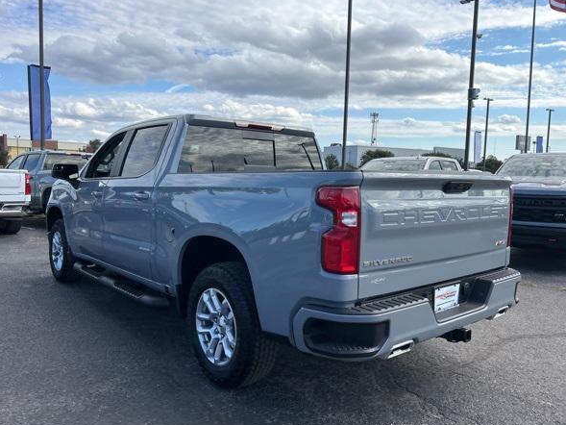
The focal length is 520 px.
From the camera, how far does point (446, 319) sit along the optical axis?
3287 mm

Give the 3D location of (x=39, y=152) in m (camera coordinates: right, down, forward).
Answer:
(-6.03, -1.49, 13.08)

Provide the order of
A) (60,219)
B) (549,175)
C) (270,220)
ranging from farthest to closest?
(549,175) → (60,219) → (270,220)

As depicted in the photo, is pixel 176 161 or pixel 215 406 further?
pixel 176 161

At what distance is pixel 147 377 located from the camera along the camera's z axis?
3793mm

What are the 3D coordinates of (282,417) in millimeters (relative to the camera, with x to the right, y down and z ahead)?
(-5, 1251, 3212)

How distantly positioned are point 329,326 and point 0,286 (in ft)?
17.3

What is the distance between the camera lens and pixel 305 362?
4.10 m

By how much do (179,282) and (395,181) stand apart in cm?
194

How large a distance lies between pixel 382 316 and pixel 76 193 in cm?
428

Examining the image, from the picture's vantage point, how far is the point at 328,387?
3652 mm

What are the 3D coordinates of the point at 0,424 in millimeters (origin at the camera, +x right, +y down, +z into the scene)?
(-1658, 1244, 3115)

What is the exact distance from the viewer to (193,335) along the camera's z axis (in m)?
3.83

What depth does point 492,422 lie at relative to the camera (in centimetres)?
316

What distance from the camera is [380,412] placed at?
10.7 ft

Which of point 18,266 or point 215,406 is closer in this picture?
point 215,406

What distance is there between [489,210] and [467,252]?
15.5 inches

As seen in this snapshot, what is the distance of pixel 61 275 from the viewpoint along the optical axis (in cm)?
667

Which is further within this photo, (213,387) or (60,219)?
(60,219)

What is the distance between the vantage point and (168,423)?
10.3ft

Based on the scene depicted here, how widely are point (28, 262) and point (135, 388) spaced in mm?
5493

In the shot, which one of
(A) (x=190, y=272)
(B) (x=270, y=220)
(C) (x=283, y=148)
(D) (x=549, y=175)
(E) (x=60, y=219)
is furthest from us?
(D) (x=549, y=175)

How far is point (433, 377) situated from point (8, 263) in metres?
6.81
